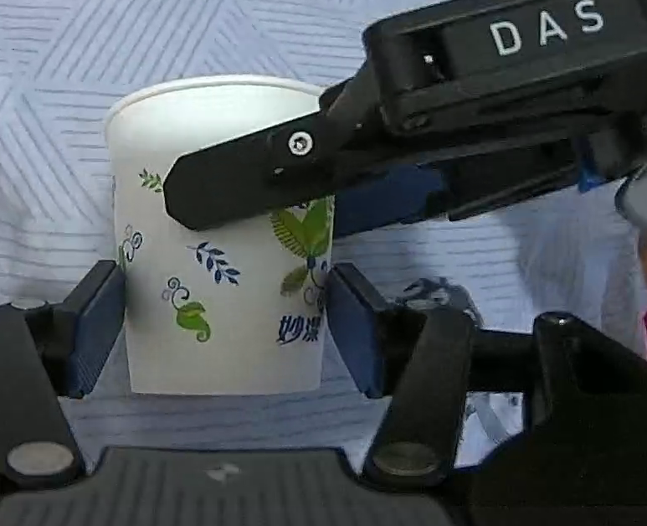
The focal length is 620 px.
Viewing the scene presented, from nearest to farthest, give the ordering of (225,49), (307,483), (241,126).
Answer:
(307,483)
(241,126)
(225,49)

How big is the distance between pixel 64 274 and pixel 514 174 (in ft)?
0.464

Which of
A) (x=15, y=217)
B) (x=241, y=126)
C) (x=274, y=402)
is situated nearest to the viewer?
(x=241, y=126)

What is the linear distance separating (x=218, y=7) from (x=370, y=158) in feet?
0.515

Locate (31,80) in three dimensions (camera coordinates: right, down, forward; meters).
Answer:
(-0.103, -0.062, 0.196)

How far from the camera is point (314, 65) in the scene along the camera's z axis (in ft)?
0.827

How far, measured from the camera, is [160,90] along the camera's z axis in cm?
13.5

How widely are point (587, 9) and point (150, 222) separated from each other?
0.102 m

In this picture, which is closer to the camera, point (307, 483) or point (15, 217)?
point (307, 483)

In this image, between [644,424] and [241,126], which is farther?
[241,126]

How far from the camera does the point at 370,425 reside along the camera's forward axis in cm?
21.4

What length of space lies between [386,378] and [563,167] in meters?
0.098

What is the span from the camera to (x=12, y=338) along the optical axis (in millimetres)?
89

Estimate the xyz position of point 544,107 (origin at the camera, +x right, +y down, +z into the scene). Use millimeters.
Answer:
(40, -26, 104)

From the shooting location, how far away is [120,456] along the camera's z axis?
6.5 centimetres

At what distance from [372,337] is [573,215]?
0.217 meters

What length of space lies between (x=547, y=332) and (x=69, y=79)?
0.182 meters

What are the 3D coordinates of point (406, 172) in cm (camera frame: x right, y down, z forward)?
(2.7, -2.8, 19.7)

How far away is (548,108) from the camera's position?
0.343 feet

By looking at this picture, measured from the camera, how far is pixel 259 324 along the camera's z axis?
0.145m

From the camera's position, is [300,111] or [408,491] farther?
[300,111]

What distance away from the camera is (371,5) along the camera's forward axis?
27.9cm

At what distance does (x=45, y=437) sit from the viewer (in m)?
0.067
